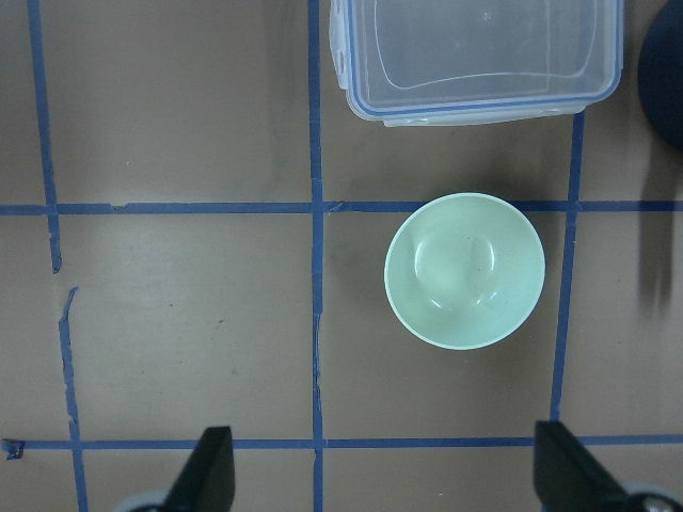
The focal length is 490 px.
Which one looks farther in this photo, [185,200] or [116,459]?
[116,459]

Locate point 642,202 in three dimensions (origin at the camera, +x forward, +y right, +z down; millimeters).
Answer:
(467, 280, -48)

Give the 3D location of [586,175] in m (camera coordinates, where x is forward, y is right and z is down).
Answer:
(0.462, 0.224, -0.072)

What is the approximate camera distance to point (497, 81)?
379 mm

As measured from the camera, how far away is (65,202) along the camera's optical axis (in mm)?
460

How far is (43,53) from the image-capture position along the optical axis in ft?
1.436

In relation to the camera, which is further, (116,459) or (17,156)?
(116,459)

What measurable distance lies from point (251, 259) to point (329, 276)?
7.6 cm

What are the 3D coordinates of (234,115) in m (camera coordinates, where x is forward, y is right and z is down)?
(0.449, -0.104, -0.125)

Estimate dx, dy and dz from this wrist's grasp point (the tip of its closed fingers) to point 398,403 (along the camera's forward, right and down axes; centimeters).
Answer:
(34.1, 4.1, 9.3)

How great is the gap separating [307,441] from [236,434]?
0.241 ft

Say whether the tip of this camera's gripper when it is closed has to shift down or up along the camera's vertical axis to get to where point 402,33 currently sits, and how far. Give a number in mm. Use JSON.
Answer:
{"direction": "up", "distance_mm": 228}

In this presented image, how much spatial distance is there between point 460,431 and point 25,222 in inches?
18.60

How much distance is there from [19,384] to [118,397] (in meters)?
0.100

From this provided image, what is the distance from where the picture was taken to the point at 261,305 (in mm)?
481

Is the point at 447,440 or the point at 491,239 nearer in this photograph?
the point at 491,239

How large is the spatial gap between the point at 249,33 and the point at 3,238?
11.85 inches

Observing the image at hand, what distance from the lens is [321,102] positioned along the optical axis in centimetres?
44.8

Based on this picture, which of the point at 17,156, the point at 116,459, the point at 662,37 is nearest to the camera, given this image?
the point at 662,37

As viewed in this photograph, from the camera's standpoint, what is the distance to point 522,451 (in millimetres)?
511

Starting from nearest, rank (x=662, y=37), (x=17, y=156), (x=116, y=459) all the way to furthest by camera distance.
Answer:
(x=662, y=37) < (x=17, y=156) < (x=116, y=459)

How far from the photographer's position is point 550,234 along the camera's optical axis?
0.472 metres

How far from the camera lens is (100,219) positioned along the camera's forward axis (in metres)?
0.463

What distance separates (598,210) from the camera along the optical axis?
46.8cm

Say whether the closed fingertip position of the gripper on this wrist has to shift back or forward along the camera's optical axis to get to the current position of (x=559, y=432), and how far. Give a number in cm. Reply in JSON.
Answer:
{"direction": "back", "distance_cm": 2.4}

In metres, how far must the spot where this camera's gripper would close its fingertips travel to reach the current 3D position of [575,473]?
0.060

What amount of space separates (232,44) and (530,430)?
475 millimetres
